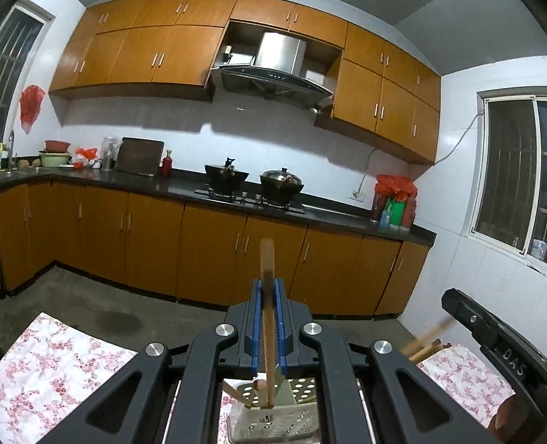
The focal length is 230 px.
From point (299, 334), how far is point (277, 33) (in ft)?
6.38

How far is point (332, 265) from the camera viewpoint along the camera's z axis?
4.925 ft

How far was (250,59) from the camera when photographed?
5.229 ft

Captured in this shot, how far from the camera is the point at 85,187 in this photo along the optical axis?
1114 millimetres

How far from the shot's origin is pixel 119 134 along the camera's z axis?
1.57m

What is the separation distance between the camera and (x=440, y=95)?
1528 millimetres

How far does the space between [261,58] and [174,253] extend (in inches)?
58.88

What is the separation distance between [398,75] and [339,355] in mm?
2183

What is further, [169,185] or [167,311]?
[169,185]

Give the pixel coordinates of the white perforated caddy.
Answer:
(274,427)

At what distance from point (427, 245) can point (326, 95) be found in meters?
1.45

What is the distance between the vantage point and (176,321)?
1239 millimetres

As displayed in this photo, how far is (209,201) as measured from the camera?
4.194ft

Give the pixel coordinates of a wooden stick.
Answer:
[267, 269]

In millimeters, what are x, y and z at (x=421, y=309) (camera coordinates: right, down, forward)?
(1287, 748, 1560)

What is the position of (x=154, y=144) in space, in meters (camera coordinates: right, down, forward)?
(-0.978, -0.649, 1.622)

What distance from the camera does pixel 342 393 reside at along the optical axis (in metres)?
0.04

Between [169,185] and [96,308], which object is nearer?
[96,308]

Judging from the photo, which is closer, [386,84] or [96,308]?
[96,308]
